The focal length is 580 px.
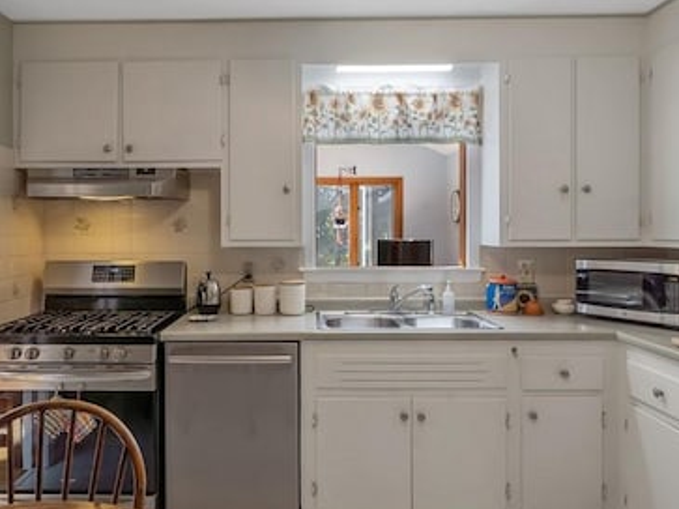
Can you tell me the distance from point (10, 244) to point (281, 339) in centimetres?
150

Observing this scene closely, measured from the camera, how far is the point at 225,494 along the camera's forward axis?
258 cm

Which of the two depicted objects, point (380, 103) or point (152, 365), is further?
point (380, 103)

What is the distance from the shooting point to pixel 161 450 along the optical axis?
255cm

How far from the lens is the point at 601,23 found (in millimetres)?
2949

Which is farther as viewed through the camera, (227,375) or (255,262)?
(255,262)

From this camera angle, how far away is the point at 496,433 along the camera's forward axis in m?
2.61

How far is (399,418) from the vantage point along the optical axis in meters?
2.59

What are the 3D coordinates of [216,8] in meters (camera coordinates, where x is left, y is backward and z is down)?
(0.60, -2.73, -1.18)

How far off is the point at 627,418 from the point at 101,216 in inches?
108

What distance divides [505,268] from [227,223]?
1.53 m

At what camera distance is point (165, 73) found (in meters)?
2.89

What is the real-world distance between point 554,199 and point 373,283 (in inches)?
40.1

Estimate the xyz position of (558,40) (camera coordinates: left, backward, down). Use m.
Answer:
(-1.08, -2.95, -1.06)

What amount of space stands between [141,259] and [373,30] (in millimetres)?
1729

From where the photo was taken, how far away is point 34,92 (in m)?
2.86

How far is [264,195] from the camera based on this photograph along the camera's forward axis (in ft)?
9.65

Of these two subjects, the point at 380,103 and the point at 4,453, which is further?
the point at 380,103

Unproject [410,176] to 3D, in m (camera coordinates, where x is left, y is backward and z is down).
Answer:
(-0.40, -3.40, -0.45)

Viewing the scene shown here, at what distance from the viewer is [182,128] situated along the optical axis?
2900 mm

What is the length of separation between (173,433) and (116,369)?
1.23 ft
